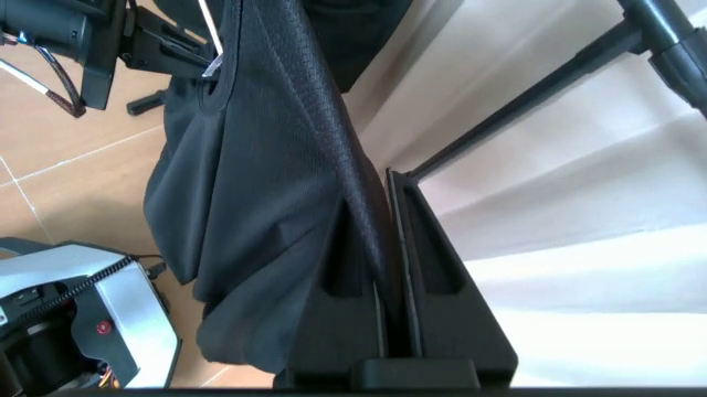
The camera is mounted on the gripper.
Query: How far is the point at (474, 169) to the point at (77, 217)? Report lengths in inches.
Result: 44.1 in
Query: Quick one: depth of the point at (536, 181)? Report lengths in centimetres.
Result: 60.9 cm
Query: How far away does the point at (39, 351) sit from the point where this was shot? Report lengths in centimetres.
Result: 77.2 cm
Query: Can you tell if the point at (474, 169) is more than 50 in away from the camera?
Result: no
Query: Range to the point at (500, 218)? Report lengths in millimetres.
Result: 723 mm
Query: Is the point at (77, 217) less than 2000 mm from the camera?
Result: yes
